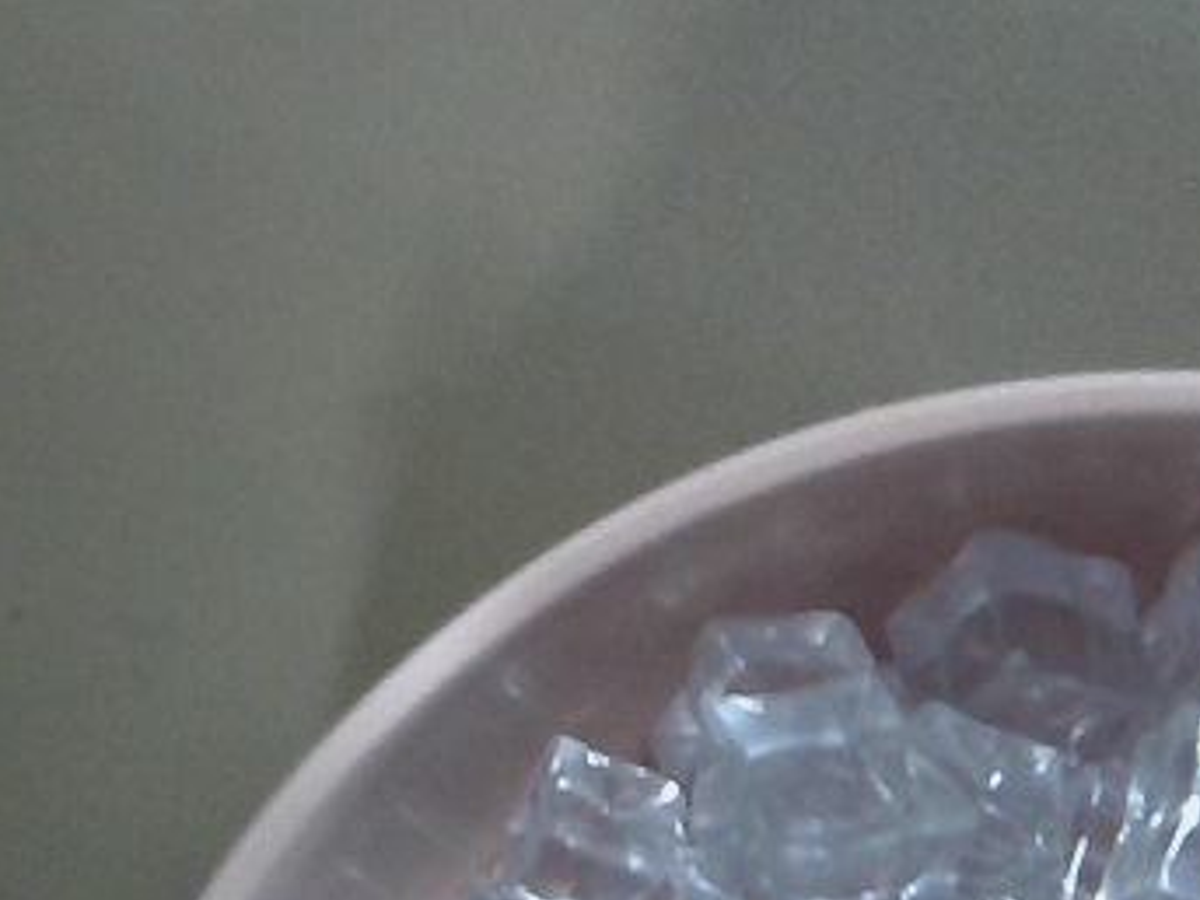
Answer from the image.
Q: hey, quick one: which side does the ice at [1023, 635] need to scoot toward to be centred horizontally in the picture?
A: left
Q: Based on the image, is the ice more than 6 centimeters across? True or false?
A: false
